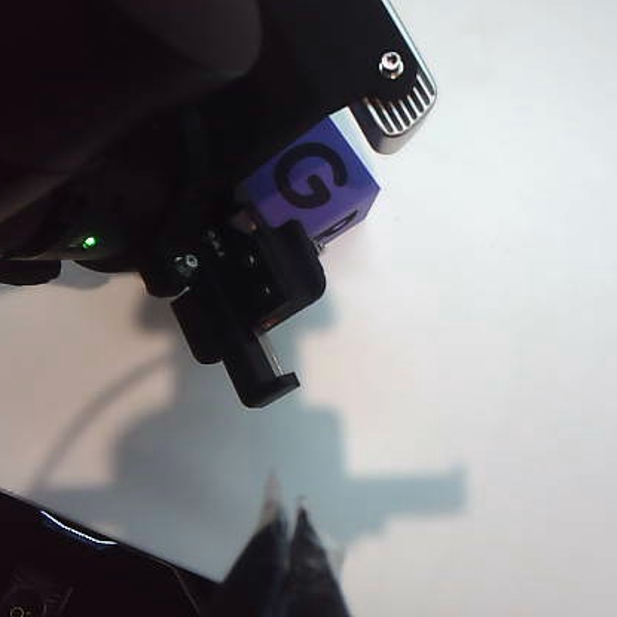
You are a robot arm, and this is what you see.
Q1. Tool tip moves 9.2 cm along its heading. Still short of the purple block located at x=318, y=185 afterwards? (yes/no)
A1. yes

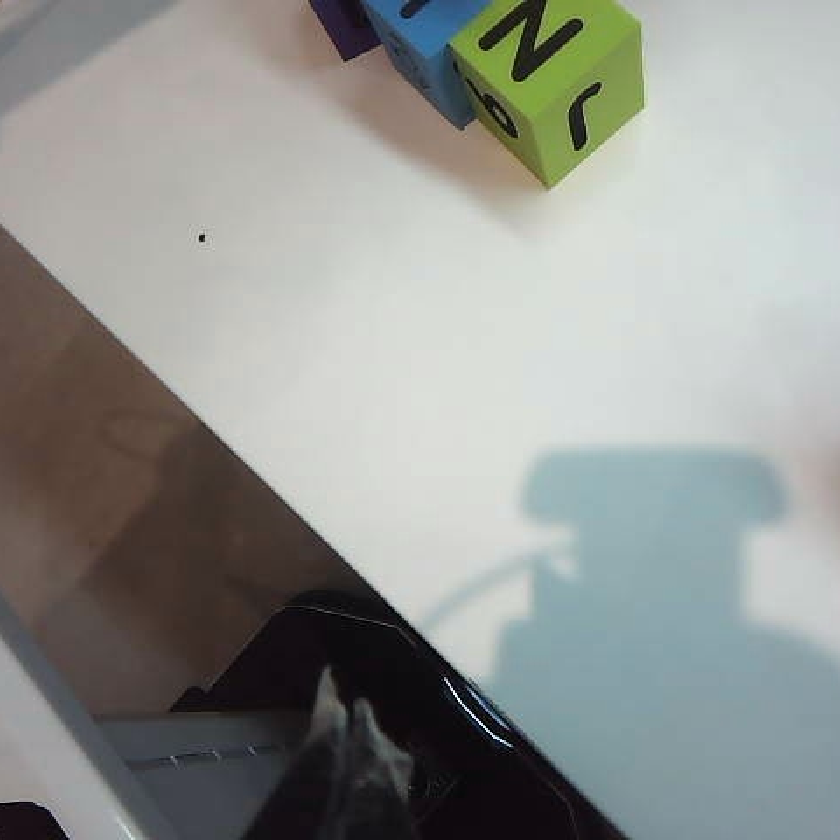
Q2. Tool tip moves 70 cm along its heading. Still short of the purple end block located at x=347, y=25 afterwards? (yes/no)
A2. no

